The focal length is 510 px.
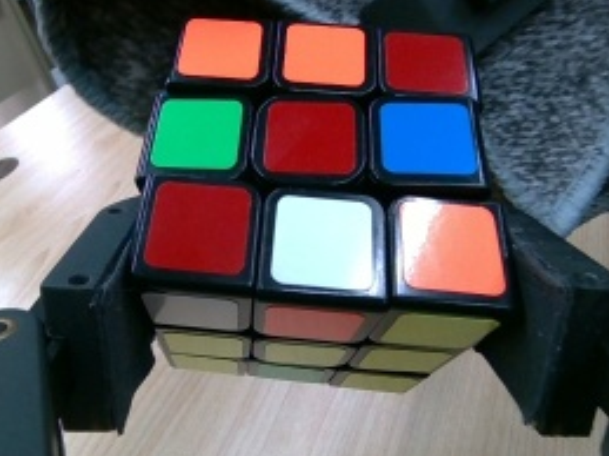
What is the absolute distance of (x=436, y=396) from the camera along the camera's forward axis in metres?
0.216

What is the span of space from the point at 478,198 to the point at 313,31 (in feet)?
0.139

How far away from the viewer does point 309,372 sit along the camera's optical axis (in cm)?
10.6

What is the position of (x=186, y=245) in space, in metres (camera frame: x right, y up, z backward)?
(-0.019, -0.003, -0.078)

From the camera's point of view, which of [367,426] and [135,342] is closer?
[135,342]

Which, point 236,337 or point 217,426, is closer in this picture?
point 236,337

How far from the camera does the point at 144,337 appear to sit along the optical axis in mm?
89

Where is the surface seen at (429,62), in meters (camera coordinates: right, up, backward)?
(0.022, 0.030, -0.095)

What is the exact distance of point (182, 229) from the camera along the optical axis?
0.261ft

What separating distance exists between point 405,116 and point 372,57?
13 millimetres

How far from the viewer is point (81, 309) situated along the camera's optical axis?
0.069 meters

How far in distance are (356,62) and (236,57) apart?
0.022 metres

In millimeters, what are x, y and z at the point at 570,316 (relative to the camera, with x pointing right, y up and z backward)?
(35, -12, -72)

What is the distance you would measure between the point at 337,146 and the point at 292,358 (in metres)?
0.041

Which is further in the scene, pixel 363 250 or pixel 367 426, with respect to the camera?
pixel 367 426

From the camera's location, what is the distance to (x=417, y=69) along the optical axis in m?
0.093

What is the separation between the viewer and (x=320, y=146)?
8.7cm

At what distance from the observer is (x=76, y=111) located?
536mm

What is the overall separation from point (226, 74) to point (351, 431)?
0.165 meters

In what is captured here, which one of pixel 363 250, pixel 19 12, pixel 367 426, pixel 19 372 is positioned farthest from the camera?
pixel 19 12

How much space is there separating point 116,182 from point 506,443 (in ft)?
1.071

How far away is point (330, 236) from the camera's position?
0.081m

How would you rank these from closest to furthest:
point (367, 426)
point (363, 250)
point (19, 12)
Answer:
point (363, 250), point (367, 426), point (19, 12)
